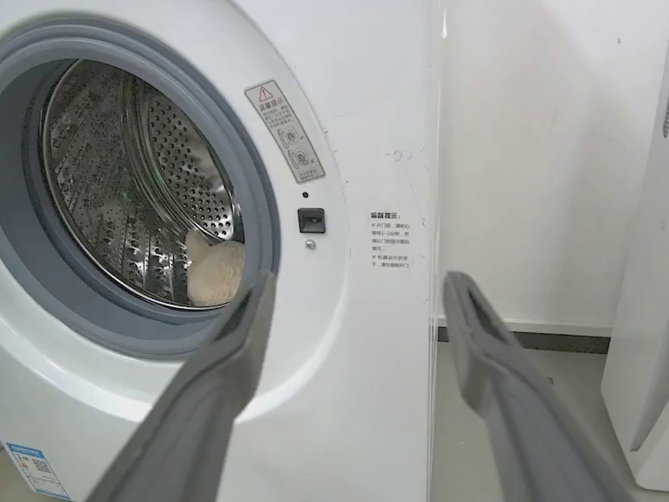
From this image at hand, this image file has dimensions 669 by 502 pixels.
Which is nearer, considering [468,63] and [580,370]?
[468,63]

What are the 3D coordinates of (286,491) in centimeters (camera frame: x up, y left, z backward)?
(-28.3, 5.6, -49.7)

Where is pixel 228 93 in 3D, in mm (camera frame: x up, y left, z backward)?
(122, 82, -337)

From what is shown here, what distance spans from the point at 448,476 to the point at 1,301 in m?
0.67

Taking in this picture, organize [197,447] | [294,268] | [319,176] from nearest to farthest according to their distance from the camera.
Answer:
[197,447] < [319,176] < [294,268]

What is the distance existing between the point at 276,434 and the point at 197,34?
385mm

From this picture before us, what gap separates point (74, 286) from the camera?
522mm

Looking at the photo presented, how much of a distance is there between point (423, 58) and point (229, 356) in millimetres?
250

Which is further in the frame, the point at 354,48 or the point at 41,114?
the point at 41,114

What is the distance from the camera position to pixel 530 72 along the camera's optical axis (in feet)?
2.33

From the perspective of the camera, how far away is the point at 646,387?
560mm

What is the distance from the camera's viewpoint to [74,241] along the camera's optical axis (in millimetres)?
559

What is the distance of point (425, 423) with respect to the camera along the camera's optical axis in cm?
40.0

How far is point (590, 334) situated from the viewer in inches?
34.17

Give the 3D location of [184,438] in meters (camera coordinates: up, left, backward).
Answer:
(-0.030, 0.024, -0.069)

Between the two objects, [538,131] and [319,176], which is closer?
[319,176]

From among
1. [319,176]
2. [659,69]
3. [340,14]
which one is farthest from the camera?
[659,69]

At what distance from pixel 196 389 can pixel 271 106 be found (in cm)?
28.9

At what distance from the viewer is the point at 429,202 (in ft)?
1.02

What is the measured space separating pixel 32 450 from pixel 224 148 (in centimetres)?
56.4

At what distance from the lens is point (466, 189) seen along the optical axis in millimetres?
825

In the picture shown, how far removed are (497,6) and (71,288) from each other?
2.450 ft

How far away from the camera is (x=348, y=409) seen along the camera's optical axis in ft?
1.36
